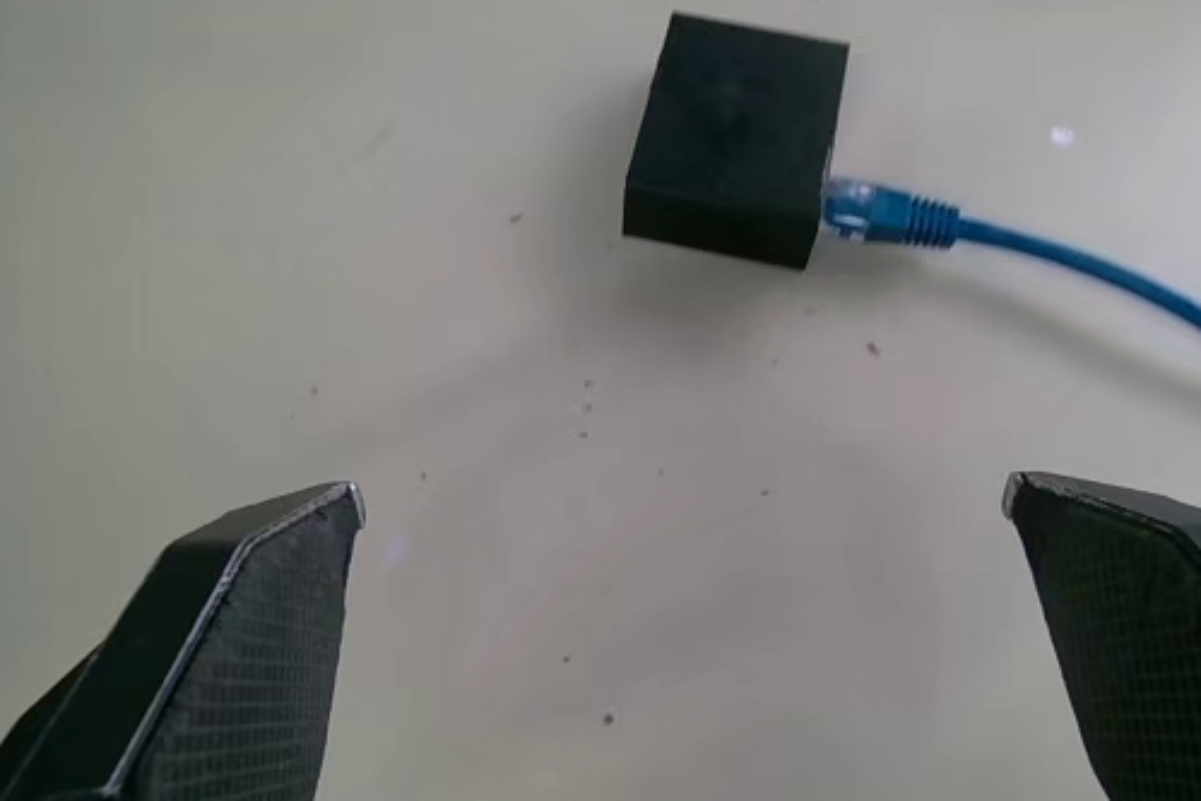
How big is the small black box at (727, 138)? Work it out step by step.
Real span ~ 4.1 cm
Edge pixels: (644, 123), (829, 158)
Span in the image = sqrt((829 - 644)**2 + (158 - 123)**2) = 188 px
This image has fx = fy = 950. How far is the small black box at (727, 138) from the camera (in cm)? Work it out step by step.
Depth = focal length * real span / span in the image = 950 * 4.1 / 188 = 20.7 cm
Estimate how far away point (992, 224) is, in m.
0.207
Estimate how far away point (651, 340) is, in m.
0.199
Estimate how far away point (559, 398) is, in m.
0.194
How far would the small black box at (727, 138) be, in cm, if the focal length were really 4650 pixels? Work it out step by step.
Depth = focal length * real span / span in the image = 4650 * 4.1 / 188 = 101.4 cm
